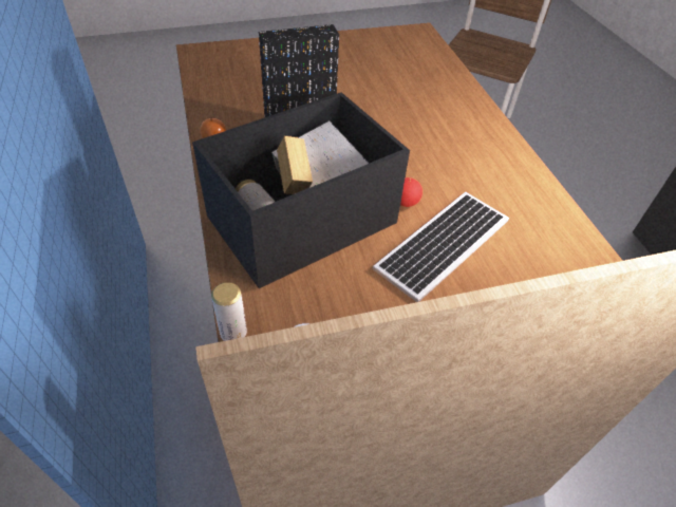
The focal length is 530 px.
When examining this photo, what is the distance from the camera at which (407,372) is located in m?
0.821

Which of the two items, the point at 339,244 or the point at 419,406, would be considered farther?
the point at 339,244

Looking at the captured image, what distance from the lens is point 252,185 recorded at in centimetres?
117.8

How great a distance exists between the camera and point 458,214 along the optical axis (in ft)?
4.255

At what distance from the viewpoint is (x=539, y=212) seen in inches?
52.72

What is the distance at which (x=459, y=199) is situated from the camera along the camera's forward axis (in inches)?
52.74

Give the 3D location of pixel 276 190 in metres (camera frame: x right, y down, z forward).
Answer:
(-0.157, -0.159, 1.346)

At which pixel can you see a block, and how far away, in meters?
[294,165], 1.119 meters

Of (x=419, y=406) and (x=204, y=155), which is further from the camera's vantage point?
(x=204, y=155)

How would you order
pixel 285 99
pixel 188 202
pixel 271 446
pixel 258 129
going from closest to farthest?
pixel 271 446, pixel 258 129, pixel 285 99, pixel 188 202

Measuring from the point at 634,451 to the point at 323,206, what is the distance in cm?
160.0

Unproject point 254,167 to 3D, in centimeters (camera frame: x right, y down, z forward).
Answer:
(-19.8, -20.3, 125.0)

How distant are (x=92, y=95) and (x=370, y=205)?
4.003ft

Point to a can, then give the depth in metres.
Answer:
(229, 311), 0.967 metres

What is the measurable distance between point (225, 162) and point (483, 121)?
2.686 ft

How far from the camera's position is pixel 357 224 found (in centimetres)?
119.8

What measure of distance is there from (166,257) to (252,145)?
138.5 cm

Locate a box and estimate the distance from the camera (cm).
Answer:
(298, 66), 130.8 cm

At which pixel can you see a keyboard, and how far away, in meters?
(439, 246), 1.225 meters

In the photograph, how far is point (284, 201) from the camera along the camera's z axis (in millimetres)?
1008

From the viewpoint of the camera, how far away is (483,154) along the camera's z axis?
148.7cm
